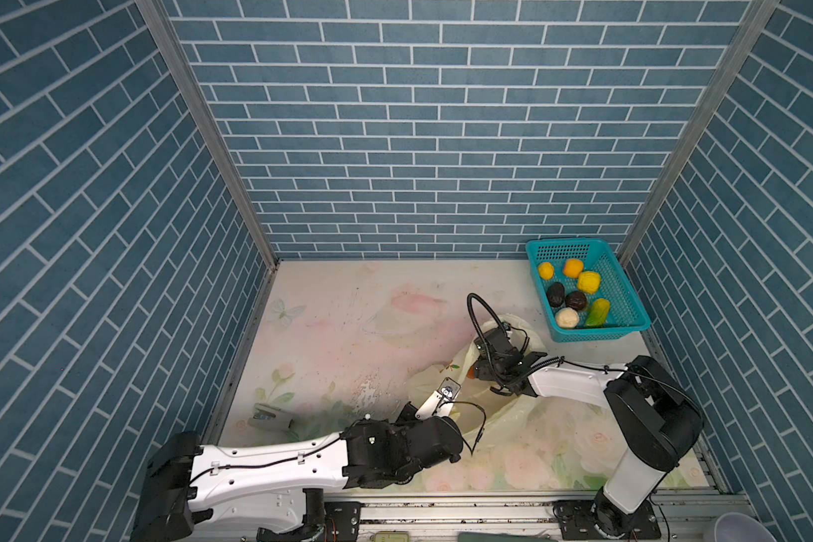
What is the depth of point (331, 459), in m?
0.482
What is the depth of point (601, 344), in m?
1.031
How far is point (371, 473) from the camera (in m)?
0.492
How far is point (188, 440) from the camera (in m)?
0.443
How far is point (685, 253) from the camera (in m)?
0.973
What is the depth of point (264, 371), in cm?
98.1
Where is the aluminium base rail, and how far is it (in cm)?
(432, 524), 76.8 cm
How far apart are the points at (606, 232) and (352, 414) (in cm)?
96.1
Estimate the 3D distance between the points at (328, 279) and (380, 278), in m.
0.168
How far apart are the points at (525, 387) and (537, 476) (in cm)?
26.6
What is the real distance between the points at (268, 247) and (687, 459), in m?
1.306
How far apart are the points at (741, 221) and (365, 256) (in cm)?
103.1
